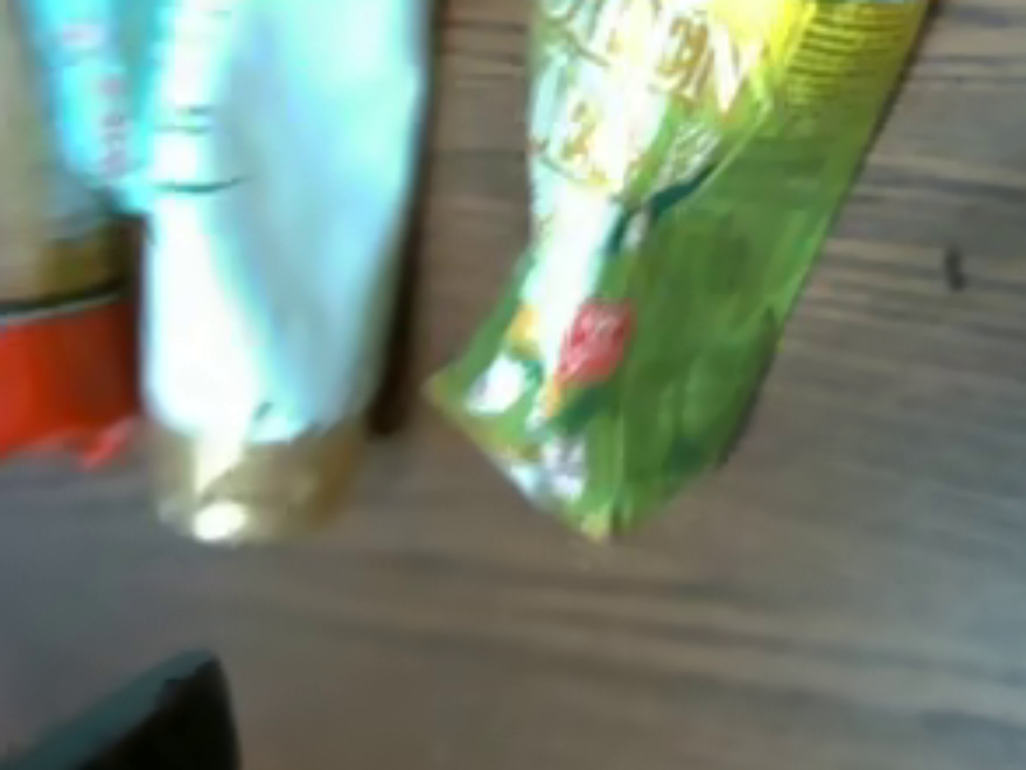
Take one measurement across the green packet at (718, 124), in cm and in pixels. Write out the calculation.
Actual size ≈ 6.0 cm
Edges: (528, 43), (850, 181)
Size in the image = sqrt((850 - 528)^2 + (181 - 43)^2) = 350 px
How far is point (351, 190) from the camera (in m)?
0.25
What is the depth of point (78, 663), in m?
0.42
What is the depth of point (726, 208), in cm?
18.9
